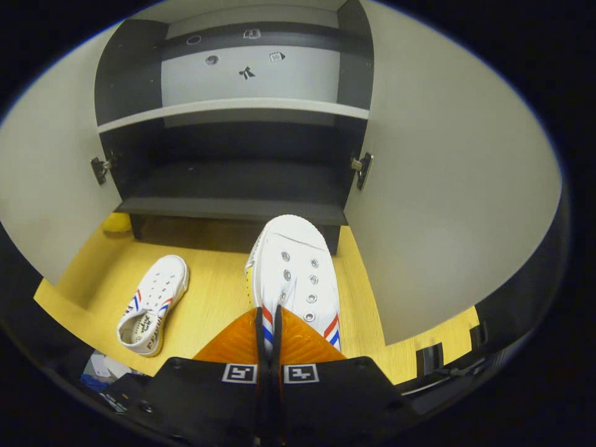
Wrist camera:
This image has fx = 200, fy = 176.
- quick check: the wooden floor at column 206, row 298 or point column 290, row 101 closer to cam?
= point column 290, row 101
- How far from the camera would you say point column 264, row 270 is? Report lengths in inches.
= 5.8
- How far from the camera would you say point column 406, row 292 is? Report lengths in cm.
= 16.8
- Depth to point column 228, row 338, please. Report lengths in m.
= 0.090
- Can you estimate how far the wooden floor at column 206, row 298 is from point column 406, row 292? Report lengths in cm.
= 30.5
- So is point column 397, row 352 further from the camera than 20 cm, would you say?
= Yes
